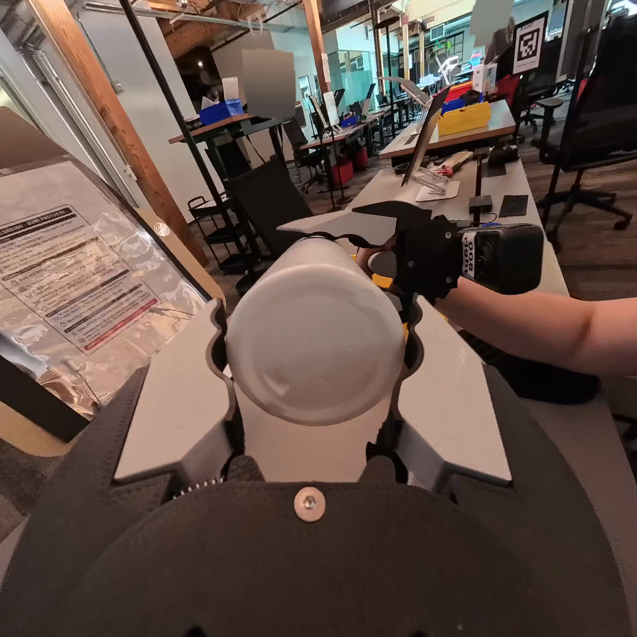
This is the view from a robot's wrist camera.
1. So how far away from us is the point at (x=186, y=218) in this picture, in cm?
488.7 cm
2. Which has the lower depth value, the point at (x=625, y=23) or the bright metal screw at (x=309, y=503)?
the bright metal screw at (x=309, y=503)
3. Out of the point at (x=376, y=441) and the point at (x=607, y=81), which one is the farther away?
the point at (x=607, y=81)
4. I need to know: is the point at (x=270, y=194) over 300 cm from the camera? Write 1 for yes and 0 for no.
0
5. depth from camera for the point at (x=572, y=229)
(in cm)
189.8 cm
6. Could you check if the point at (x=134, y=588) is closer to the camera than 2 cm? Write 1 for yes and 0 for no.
0
